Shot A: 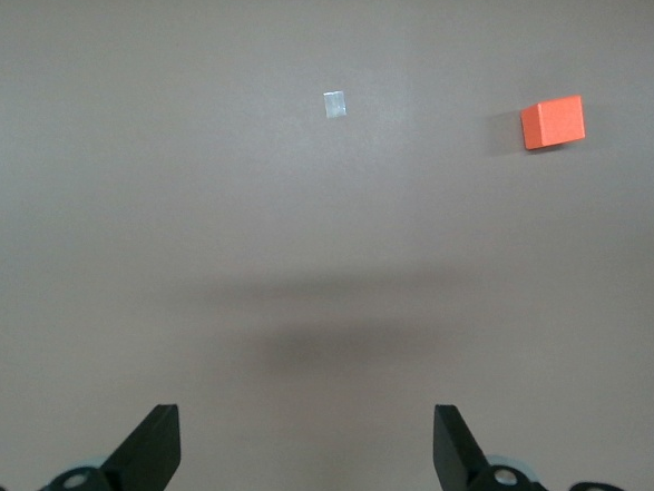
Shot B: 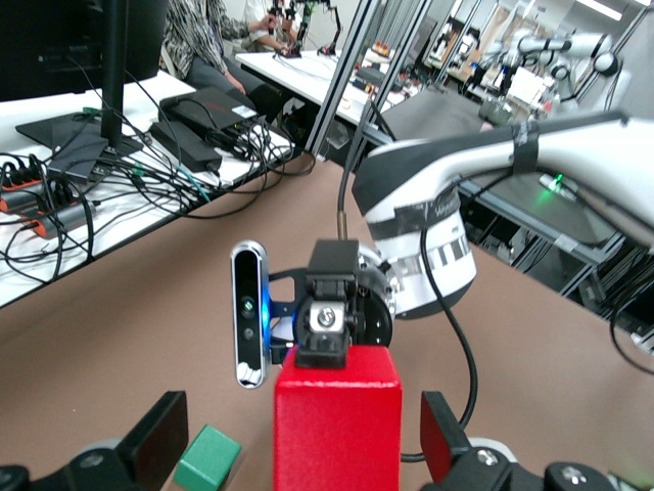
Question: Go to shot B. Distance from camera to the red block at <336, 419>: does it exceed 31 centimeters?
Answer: no

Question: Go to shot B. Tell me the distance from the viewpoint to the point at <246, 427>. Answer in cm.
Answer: 52.9

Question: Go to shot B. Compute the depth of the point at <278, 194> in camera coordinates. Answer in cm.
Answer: 105.2

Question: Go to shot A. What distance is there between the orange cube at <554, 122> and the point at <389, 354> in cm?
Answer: 34.6

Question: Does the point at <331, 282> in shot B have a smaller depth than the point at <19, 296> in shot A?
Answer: yes

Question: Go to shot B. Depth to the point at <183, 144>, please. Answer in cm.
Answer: 100.5

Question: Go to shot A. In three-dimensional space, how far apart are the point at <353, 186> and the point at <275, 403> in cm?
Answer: 30.9

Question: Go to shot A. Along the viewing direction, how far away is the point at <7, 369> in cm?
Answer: 58.5

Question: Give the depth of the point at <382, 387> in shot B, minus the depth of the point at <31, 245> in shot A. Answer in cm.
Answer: -38.1

